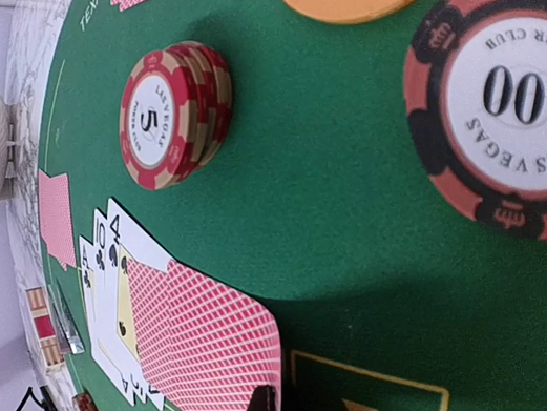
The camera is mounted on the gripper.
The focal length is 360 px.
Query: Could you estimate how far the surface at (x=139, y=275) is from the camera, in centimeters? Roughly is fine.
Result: 14
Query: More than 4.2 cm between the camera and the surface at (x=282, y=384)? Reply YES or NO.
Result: YES
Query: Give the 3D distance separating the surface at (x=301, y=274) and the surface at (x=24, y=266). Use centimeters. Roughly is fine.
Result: 51
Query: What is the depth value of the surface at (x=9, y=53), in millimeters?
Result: 478
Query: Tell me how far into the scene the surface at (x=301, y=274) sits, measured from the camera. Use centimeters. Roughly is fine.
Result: 9
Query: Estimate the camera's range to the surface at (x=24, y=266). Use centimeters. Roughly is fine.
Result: 43
